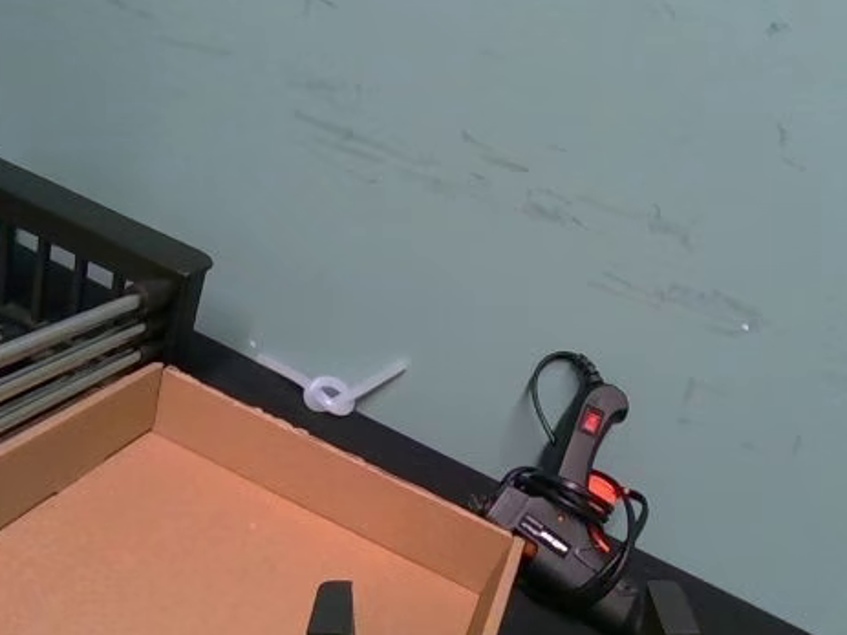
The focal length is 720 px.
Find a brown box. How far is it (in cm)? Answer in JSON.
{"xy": [81, 577], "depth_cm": 28.1}
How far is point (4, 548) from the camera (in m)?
0.28
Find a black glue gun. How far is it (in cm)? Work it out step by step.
Location: (557, 504)
Edges: (561, 608), (575, 354)
Size in pixels = √((575 - 561)² + (608 - 354)²) = 254 px
Actual size ≈ 13.4 cm
Distance from the camera = focal length · actual size / size in pixels = 720 · 13.4 / 254 = 38.0 cm
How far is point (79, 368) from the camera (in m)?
0.31
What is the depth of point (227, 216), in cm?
43.7
